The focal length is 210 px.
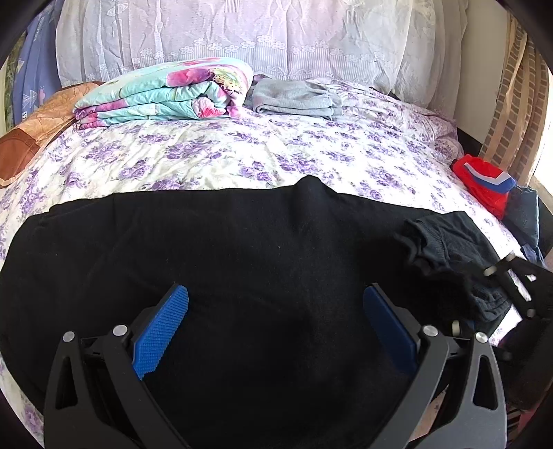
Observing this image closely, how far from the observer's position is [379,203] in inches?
9.25

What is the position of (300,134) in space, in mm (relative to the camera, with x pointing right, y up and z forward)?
(53, 187, 398)

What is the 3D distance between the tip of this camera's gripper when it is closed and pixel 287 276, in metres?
0.013

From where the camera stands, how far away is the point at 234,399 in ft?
0.263

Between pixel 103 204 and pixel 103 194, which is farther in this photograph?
pixel 103 194

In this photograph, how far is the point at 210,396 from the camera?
0.260 feet

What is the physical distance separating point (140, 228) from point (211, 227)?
53 mm

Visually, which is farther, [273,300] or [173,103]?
[173,103]

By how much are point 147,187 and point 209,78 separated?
0.284 meters

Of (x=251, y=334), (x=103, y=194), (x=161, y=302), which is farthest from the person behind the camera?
(x=103, y=194)

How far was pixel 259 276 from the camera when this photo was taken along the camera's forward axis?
13.4cm

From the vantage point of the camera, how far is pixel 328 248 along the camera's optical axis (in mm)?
169

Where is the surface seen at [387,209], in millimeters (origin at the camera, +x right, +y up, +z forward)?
(136, 21, 229)

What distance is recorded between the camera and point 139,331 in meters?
0.064

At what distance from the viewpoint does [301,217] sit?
0.598 feet

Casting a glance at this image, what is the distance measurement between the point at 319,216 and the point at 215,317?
0.414 feet

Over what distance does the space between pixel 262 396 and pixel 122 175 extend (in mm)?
264

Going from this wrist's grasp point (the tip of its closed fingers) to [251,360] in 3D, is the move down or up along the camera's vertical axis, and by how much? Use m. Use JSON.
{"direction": "down", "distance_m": 0.038}

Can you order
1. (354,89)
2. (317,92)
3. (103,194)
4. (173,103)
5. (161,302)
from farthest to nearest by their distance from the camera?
(354,89), (317,92), (173,103), (103,194), (161,302)

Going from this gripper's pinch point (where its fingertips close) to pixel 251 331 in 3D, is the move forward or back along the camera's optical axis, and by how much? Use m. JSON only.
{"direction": "back", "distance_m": 0.021}

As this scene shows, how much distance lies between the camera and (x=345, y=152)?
1.207 feet

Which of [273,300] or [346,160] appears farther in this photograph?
[346,160]

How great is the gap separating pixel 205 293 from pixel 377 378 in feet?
0.402

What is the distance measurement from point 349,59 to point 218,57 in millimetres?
479

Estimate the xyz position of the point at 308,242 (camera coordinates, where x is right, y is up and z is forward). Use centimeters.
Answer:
(2.7, -1.3, 16.6)

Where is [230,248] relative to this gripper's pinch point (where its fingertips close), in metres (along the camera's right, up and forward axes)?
(-0.030, 0.020, 0.011)

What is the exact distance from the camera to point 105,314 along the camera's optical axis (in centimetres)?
9.0
